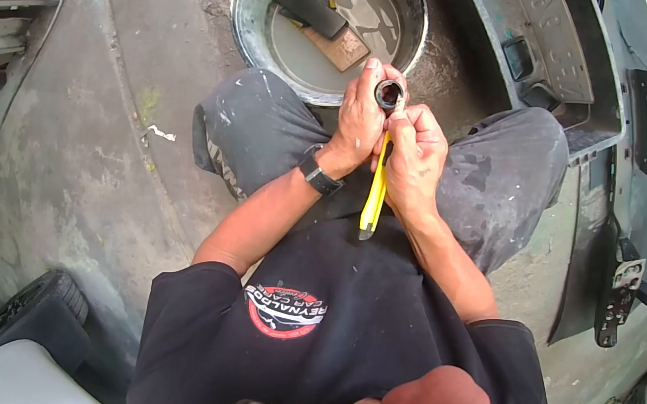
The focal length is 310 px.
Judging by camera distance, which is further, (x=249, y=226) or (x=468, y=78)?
(x=468, y=78)

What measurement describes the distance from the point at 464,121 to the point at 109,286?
1.58 metres

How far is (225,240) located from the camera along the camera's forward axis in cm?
37.2

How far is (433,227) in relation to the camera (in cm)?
32.3

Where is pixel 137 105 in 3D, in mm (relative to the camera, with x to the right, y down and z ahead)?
(-562, -296, 766)

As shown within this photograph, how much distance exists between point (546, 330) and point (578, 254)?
345mm

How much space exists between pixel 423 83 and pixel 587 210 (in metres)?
0.67

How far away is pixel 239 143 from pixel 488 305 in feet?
1.30

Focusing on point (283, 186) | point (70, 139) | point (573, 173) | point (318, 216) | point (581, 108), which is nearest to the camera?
point (283, 186)

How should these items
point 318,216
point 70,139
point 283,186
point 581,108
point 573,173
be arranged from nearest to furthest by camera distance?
1. point 283,186
2. point 318,216
3. point 581,108
4. point 573,173
5. point 70,139

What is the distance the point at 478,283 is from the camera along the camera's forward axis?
14.05 inches

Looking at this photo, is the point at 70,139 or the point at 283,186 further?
the point at 70,139

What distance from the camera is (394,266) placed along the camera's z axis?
1.144ft

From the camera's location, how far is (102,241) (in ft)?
3.31

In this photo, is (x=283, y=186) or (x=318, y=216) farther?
(x=318, y=216)

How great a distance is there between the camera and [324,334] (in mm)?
256

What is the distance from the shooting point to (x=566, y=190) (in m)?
0.71

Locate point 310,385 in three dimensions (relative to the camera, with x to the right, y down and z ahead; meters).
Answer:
(-0.009, 0.144, 0.207)

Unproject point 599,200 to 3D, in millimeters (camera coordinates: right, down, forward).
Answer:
(866, -6, 659)

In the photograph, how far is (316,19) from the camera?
1.641 ft

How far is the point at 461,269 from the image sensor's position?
35.1 centimetres

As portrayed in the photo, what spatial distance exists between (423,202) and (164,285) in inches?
12.14

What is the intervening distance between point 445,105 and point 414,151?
0.49m
